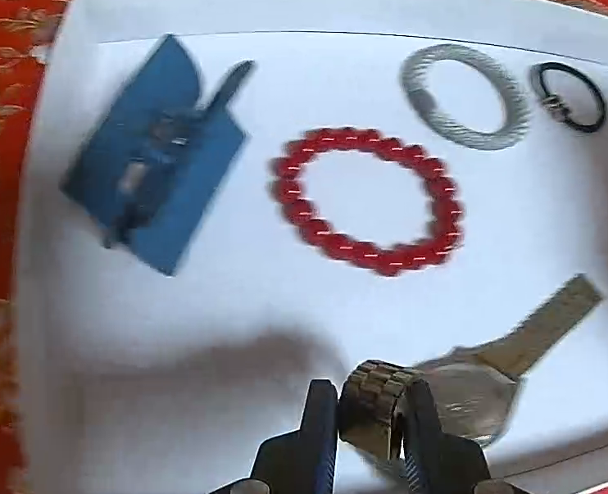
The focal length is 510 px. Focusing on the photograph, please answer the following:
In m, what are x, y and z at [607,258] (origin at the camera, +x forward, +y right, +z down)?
(0.197, 0.135, 0.004)

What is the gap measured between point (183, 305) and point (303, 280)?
1.67 inches

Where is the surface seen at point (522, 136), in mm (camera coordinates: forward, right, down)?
(210, 97, -52)

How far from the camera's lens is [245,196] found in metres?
0.185

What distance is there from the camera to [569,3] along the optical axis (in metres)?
0.267

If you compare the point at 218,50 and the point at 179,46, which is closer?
the point at 179,46

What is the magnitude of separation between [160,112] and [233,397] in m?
0.093

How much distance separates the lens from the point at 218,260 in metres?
0.175

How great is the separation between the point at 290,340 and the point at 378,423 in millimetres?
59

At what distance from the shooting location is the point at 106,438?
0.150 meters

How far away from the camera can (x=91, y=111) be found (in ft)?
0.626

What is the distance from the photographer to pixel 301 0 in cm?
20.3

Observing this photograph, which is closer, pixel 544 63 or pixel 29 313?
pixel 29 313

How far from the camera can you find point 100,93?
195mm

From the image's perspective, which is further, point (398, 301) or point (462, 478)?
point (398, 301)

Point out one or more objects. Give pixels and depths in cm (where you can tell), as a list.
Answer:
- silver mesh bracelet [464,97]
- blue card [156,154]: 14.3 cm
- red bead bracelet [369,203]
- black hair tie [570,97]
- silver metal watch [476,379]: 16.6 cm

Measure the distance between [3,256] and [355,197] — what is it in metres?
0.137

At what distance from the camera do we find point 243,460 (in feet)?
0.503
